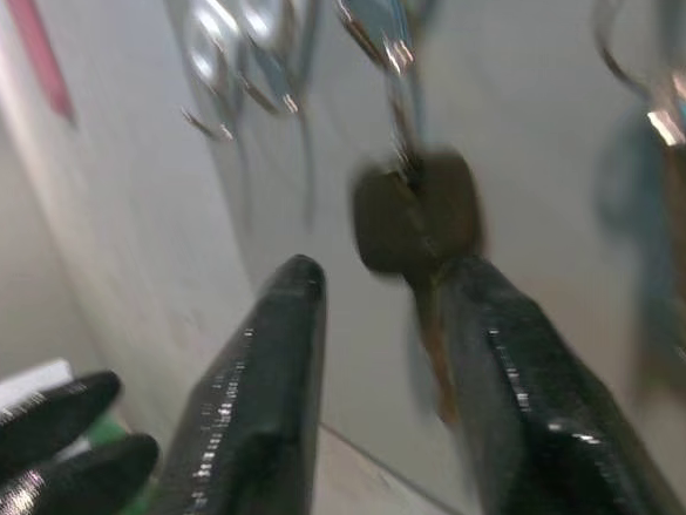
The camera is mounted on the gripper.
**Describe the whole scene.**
Two shiny black gripper fingers reach toward a dark-headed key hanging in front of a pale surface. Other metal hooks or rings hang near the top and right, and a reddish-pink strip is at the upper left. The picture is blurry, and more black fingertips show at the lower left near something white and green.

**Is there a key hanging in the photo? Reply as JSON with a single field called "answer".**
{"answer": "yes"}

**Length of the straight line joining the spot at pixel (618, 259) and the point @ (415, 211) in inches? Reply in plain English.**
It's about 1.8 in.

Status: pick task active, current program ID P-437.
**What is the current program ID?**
The current program ID is P-437.

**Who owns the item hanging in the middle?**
Can't tell from the photo.

